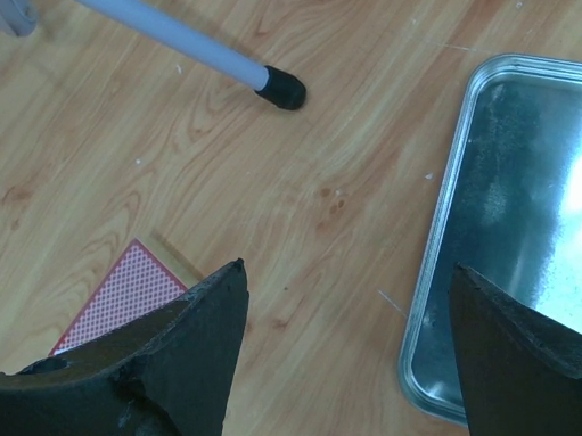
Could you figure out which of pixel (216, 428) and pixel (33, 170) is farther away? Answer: It's pixel (33, 170).
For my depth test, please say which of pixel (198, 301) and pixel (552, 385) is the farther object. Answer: Probably pixel (198, 301).
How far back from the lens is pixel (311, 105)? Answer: 28.7 cm from the camera.
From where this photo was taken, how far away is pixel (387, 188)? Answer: Pixel (387, 188) sits about 26.5 cm away.
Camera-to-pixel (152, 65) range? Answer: Estimated at 33.2 cm.
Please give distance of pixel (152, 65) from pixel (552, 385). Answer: ~31.7 cm
